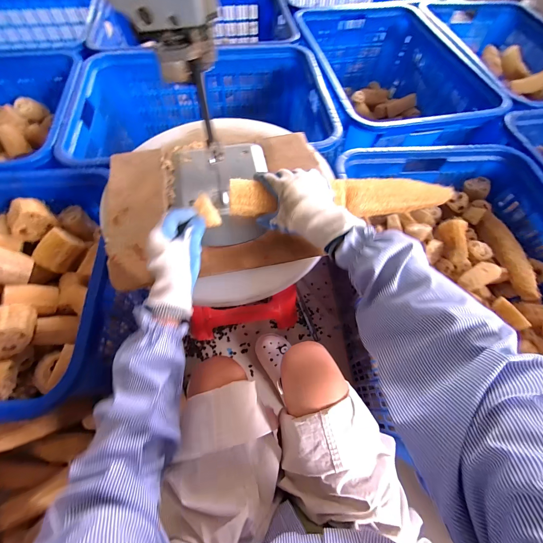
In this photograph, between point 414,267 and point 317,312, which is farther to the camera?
point 317,312

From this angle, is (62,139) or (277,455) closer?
(277,455)

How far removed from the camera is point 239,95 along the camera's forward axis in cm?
114.9

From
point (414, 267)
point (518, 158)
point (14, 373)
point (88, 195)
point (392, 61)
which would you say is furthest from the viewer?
point (392, 61)

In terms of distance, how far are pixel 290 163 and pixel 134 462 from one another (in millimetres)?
543

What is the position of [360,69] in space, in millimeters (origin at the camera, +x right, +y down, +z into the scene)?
(489, -1116, 1447)

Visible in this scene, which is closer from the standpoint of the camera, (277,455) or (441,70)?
(277,455)

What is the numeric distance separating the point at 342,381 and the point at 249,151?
0.483m

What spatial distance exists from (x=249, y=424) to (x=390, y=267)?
290 mm

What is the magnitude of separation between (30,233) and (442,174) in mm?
1182

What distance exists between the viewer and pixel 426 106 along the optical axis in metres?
1.236

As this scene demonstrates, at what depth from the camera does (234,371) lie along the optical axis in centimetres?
43.1

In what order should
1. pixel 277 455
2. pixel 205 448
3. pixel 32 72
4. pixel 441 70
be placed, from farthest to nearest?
pixel 441 70
pixel 32 72
pixel 277 455
pixel 205 448

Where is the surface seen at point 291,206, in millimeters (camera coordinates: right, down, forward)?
(28, -92, 373)

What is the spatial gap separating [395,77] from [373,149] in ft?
3.226

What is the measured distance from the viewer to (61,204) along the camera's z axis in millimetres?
734

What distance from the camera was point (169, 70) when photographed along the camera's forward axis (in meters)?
0.243

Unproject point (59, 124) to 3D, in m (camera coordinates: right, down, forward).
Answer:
(-0.629, -0.437, 0.761)

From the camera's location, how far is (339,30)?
4.367 feet

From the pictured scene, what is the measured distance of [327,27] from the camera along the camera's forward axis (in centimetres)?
131.7

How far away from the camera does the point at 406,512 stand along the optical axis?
0.373 meters

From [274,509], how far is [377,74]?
6.061ft

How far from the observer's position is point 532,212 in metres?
0.768
